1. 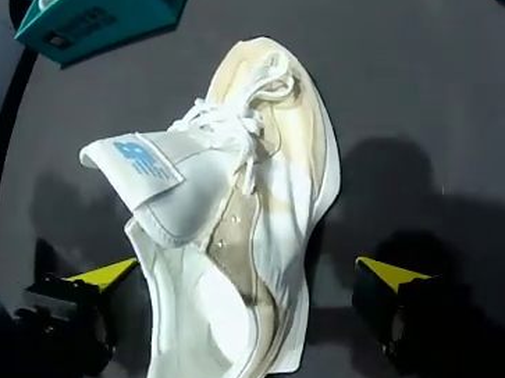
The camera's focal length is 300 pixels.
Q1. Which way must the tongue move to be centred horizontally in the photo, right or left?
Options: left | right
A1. right

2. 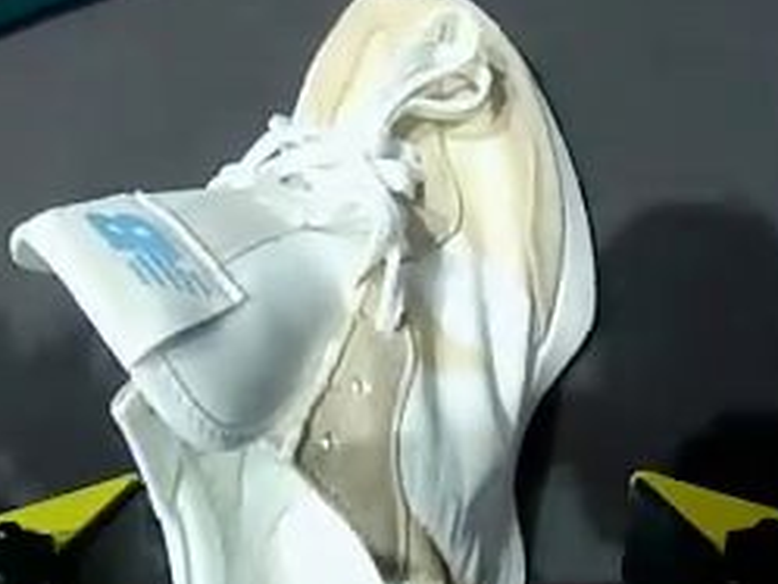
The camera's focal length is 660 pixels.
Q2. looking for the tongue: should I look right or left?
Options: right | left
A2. left

